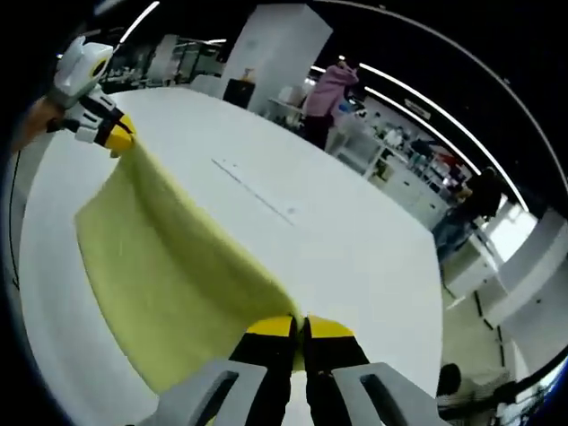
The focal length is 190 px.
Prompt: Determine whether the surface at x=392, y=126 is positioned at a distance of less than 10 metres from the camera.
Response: yes

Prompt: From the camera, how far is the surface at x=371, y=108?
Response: 5.1 metres

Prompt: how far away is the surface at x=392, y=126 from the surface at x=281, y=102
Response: 4.5 metres

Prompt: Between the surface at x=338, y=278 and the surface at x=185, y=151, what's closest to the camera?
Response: the surface at x=338, y=278

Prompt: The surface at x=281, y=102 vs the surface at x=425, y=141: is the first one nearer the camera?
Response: yes

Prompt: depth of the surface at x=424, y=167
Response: 4.2 metres

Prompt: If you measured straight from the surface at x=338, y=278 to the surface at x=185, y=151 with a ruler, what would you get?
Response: 0.5 metres

